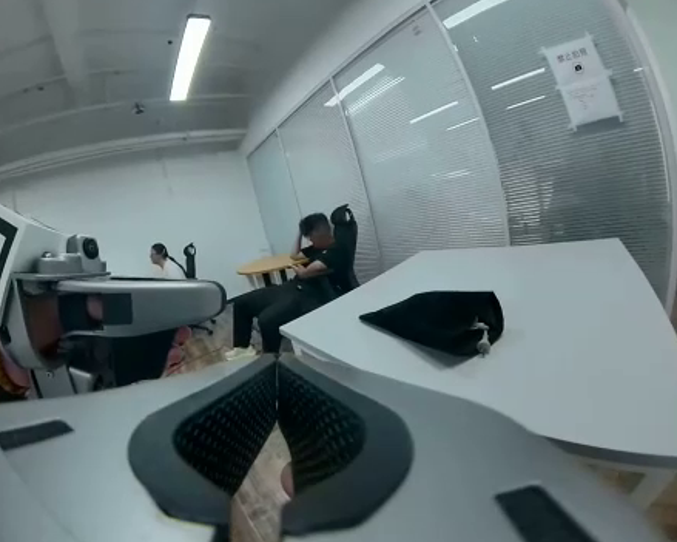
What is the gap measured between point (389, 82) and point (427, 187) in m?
0.882

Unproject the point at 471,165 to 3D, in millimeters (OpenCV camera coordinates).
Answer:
(910, -661, 1447)

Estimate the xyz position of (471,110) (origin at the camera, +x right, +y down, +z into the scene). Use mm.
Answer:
(912, -984, 1289)

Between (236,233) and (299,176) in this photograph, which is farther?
(236,233)

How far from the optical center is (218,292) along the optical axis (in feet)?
0.429

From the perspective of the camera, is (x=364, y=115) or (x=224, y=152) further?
(x=224, y=152)

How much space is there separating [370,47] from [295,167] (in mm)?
1576

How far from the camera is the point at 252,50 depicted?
86.74 inches

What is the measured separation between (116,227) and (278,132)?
2.677 metres

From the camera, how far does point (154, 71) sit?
1799 millimetres

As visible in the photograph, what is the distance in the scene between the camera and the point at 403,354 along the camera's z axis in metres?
0.529

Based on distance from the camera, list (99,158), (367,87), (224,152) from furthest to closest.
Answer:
(224,152), (99,158), (367,87)

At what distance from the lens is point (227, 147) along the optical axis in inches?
131.39

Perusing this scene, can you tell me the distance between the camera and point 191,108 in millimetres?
2709

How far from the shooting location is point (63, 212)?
1.786 meters

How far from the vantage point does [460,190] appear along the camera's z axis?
1561 millimetres

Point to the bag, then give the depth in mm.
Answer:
[441, 320], 538 mm

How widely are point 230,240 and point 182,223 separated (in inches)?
31.44
